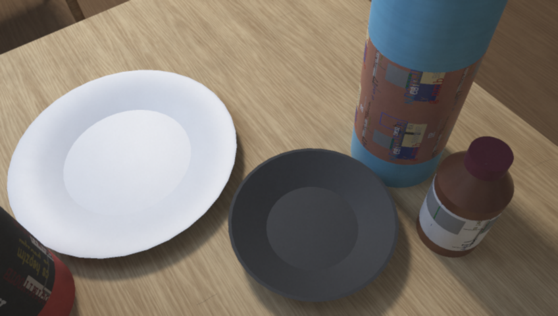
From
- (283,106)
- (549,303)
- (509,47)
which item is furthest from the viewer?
(509,47)

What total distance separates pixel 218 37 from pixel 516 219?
0.391 metres

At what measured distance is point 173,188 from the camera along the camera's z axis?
0.456 meters

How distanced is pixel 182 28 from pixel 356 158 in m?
0.292

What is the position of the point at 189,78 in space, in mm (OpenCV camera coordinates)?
(-104, -93, 545)

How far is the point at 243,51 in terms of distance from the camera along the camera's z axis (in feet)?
1.859

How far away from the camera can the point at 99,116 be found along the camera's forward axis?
0.510 m

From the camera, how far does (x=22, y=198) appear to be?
44.4 cm

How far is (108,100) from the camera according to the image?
0.517 metres

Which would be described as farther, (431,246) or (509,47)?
(509,47)

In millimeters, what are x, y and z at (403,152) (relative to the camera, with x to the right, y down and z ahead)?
(107, -5, 402)

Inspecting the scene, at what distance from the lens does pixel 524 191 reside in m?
0.442

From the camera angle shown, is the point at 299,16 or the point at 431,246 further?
the point at 299,16

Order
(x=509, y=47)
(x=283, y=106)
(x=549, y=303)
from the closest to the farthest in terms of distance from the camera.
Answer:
(x=549, y=303) < (x=283, y=106) < (x=509, y=47)

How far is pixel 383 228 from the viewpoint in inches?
16.13

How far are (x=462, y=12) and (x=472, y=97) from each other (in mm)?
252

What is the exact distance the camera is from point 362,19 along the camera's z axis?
590 mm

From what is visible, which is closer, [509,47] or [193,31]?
[193,31]

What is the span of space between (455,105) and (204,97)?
262 mm

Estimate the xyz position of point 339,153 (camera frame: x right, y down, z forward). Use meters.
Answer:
(0.058, -0.004, 0.449)

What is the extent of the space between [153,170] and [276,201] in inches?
5.06

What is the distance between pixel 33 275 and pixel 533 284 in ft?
1.298

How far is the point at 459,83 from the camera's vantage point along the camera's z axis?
337 mm
